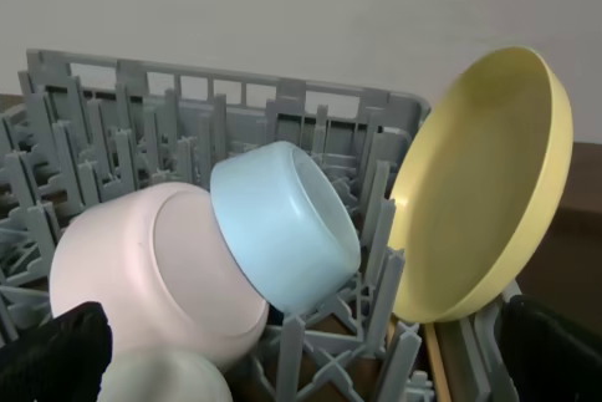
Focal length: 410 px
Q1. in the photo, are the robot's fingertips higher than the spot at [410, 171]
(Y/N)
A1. N.

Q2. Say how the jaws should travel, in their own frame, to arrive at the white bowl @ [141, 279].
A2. Shift 0.068 m left, 0.044 m down and 0.066 m forward.

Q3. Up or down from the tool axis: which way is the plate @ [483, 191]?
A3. In the end effector's frame, the vertical direction toward the plate @ [483, 191] is down.

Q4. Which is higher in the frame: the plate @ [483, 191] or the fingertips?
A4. In the frame, the plate @ [483, 191] appears higher than the fingertips.

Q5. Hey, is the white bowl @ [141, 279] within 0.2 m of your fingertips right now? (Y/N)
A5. Y.

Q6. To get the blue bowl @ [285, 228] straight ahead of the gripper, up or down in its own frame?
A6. In the gripper frame, pointing straight at the blue bowl @ [285, 228] requires the gripper to move down.

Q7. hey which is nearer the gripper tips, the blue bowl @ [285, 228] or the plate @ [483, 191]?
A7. Looks like the blue bowl.

